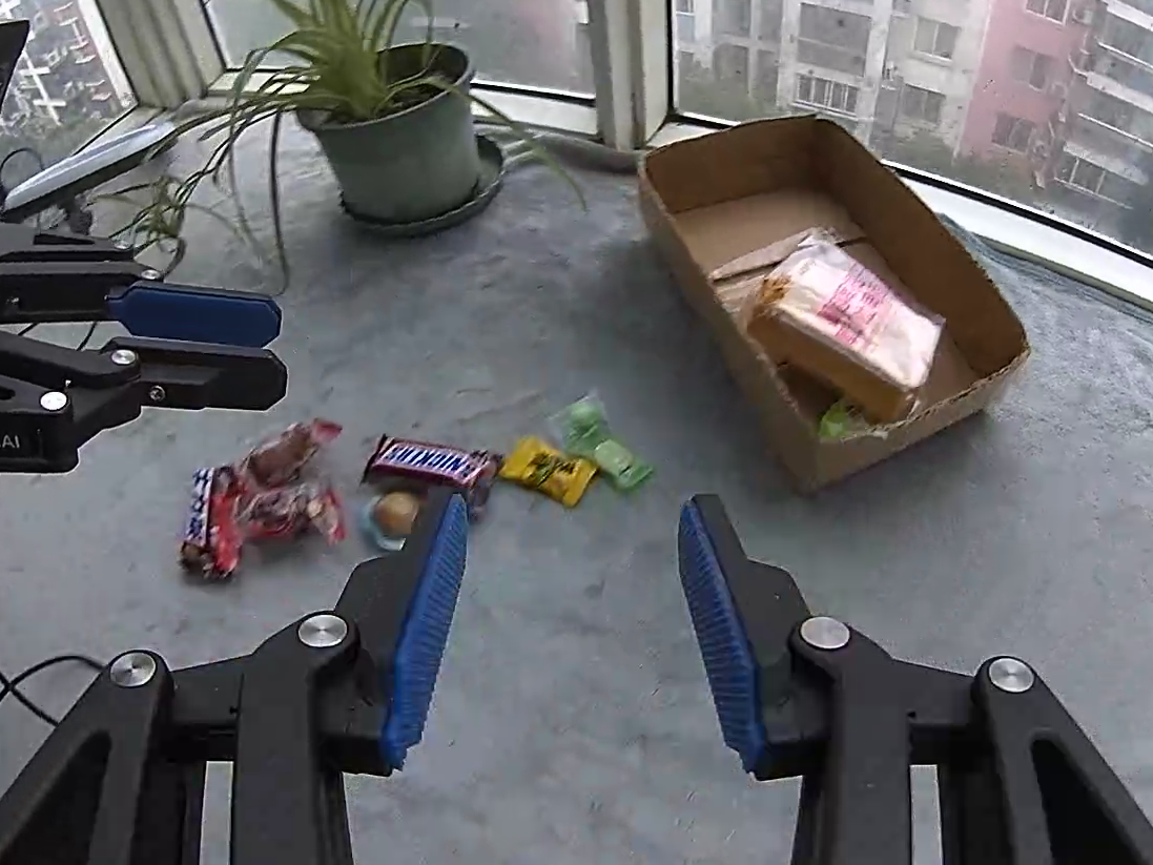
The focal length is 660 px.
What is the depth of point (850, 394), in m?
0.340
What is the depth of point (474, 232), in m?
0.522
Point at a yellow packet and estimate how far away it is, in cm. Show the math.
Location: (536, 466)
Edges: (510, 453), (586, 487)
Size in pixels = √((586 - 510)² + (487 - 453)²) = 83 px
Physical size ≈ 4.8 cm
Depth = focal length × physical size / size in pixels = 660 × 4.8 / 83 = 38.2 cm
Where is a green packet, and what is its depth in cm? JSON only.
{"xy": [576, 427], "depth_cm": 38.3}
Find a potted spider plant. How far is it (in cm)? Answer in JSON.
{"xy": [390, 143], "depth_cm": 45.9}
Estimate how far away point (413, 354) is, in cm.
44.2
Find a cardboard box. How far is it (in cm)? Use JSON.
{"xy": [722, 200], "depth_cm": 49.3}
